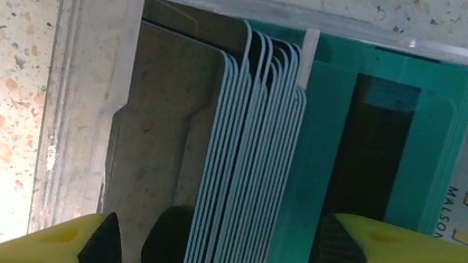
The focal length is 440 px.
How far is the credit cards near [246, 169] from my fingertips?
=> ~1.9 cm
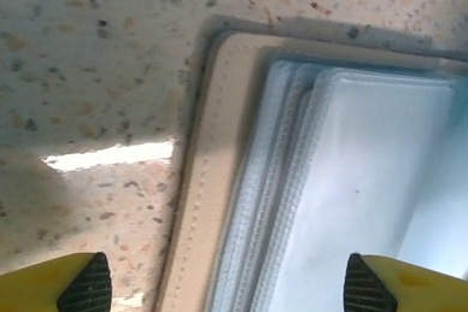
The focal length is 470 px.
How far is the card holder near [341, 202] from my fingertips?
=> ~4.6 cm
